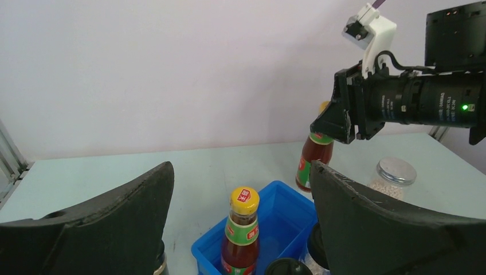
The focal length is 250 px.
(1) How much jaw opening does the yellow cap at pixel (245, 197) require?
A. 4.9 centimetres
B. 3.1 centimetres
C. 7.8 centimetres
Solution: B. 3.1 centimetres
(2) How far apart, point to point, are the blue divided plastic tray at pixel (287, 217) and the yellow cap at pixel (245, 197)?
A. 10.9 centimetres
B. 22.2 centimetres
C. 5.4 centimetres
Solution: B. 22.2 centimetres
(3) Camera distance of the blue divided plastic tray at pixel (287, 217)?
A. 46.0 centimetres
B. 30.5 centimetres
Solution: A. 46.0 centimetres
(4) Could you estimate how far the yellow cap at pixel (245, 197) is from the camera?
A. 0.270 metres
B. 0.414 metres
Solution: A. 0.270 metres
